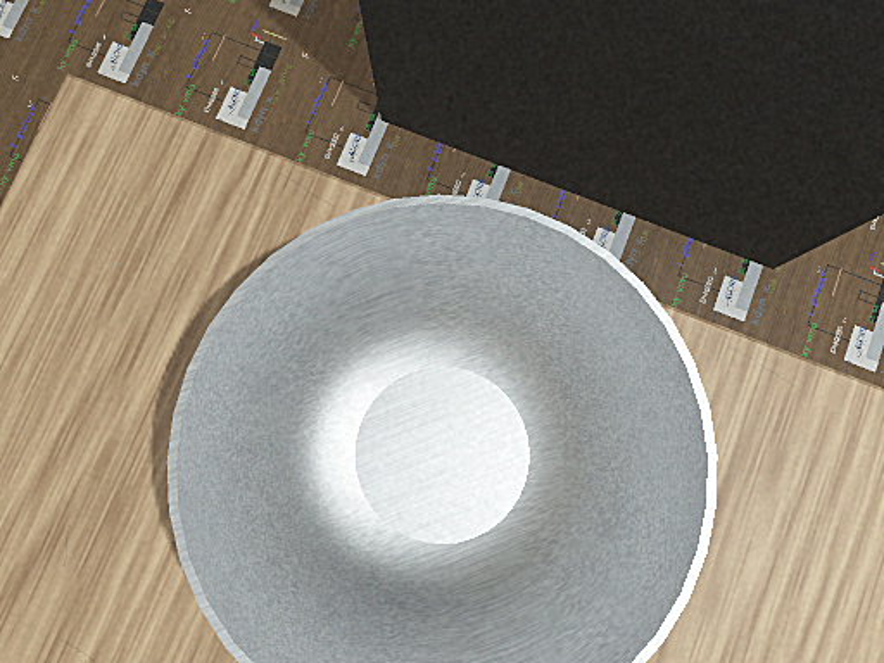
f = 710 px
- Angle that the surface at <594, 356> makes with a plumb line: 37 degrees
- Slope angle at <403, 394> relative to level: 0 degrees
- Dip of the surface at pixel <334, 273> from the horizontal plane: 65 degrees
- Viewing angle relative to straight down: 8 degrees
